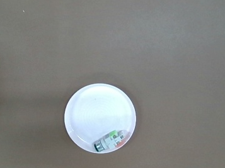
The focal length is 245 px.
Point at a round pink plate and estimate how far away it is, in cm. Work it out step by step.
Pixel: (91, 104)
Edges: (63, 118), (136, 118)
Size in pixels = 136 - 63 = 73 px
Actual size ≈ 18.9 cm
Depth = focal length × actual size / size in pixels = 245 × 18.9 / 73 = 63.4 cm
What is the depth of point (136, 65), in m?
0.63
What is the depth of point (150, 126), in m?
0.65
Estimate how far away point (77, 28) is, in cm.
62.0
